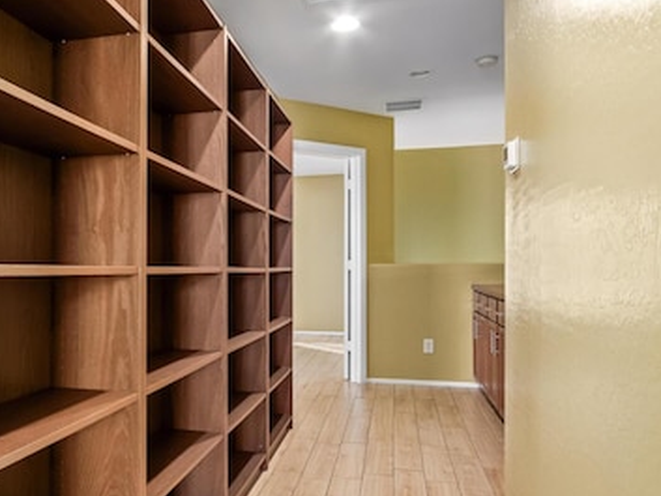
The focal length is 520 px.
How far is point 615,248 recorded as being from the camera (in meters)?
1.13

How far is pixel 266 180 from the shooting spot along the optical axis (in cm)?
260

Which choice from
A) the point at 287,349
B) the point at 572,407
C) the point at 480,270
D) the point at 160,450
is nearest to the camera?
the point at 572,407

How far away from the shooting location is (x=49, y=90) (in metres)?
1.31

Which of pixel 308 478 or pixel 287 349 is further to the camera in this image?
pixel 287 349

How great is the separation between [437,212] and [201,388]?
390 centimetres

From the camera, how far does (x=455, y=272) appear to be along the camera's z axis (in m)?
4.35

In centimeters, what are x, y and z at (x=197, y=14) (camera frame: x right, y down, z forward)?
(-47, -82, 183)

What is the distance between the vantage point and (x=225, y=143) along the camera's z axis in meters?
1.94

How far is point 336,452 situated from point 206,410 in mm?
1132

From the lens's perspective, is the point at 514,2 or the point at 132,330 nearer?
the point at 132,330

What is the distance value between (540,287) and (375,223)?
2990 mm

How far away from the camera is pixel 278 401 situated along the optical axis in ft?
10.1

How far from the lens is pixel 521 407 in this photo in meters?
1.85

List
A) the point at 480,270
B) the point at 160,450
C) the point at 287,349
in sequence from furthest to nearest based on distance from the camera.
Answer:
1. the point at 480,270
2. the point at 287,349
3. the point at 160,450

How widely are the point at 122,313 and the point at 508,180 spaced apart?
1.52 m

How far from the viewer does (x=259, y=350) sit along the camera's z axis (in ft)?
8.46

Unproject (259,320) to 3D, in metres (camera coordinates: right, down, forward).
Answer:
(-0.37, 0.38, 2.59)

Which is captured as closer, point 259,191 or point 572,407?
point 572,407

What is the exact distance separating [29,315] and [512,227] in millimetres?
1668

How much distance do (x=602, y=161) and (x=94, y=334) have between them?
1.26 m

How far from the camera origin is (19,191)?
47.5 inches

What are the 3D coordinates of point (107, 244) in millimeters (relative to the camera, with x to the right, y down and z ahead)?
(-561, -8, 1257)
